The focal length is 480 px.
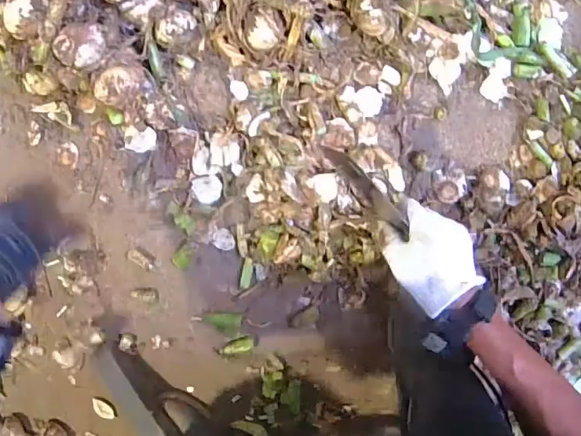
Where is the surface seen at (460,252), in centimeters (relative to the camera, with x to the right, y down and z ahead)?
(16.7, 3.4, 45.2)

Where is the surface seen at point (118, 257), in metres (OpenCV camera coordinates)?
(-0.242, 0.057, 0.651)

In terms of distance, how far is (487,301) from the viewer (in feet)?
1.43

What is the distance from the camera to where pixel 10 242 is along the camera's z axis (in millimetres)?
372

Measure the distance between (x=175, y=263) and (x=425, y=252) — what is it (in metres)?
0.34

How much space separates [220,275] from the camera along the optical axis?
63.1cm

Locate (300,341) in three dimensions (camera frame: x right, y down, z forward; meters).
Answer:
(0.015, 0.167, 0.639)

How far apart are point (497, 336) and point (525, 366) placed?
0.04m

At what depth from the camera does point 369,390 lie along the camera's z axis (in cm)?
64.6

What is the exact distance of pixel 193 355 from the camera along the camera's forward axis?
66.9cm

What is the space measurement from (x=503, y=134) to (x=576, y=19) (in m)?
0.19

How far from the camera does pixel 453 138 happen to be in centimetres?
55.9

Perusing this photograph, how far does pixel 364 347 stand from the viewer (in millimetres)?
632

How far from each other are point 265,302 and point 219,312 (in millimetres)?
66

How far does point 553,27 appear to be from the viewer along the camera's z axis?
1.642 ft

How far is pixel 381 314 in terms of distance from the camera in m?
0.61

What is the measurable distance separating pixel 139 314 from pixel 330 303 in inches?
10.83
